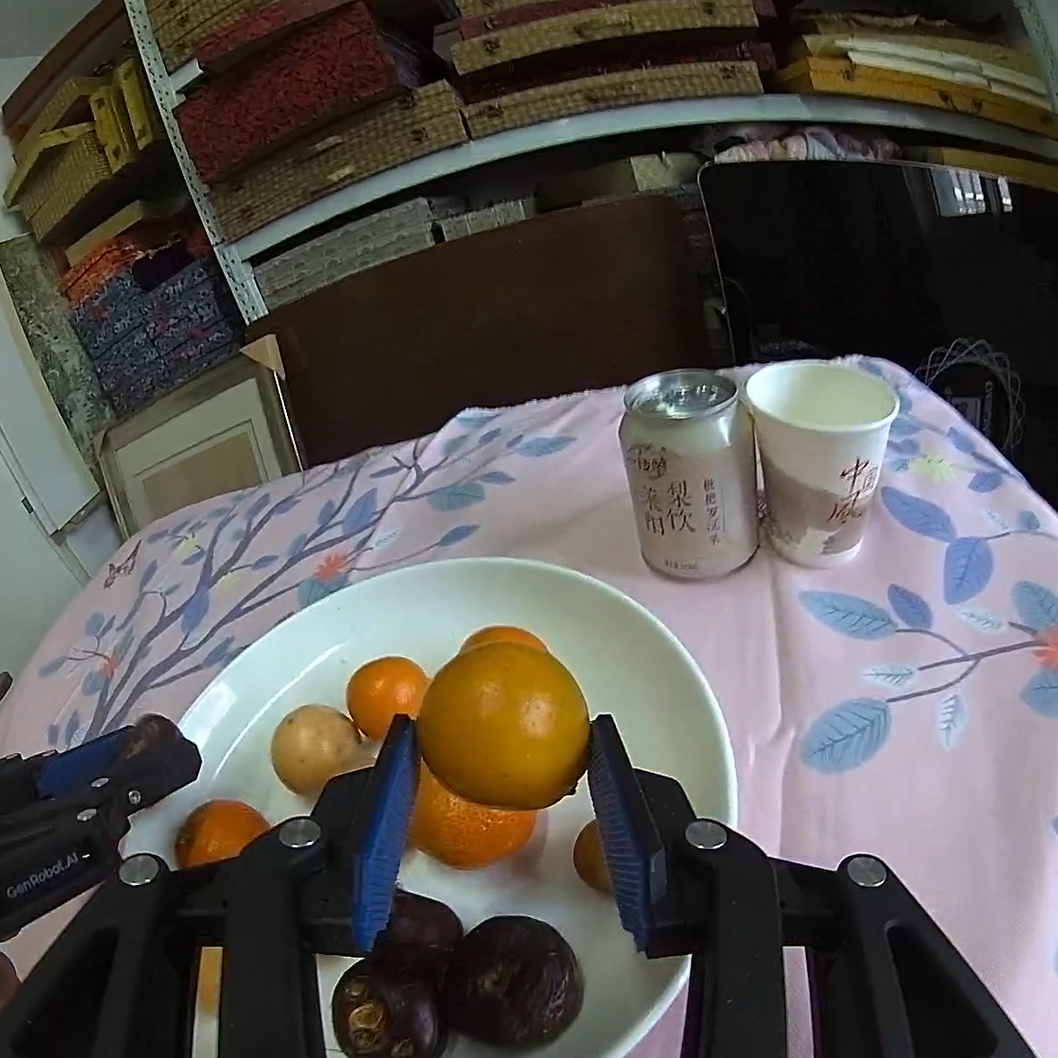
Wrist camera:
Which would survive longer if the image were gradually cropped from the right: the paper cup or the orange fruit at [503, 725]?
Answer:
the orange fruit
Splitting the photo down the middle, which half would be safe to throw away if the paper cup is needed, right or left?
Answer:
left
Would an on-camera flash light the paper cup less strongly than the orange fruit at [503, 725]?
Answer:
yes
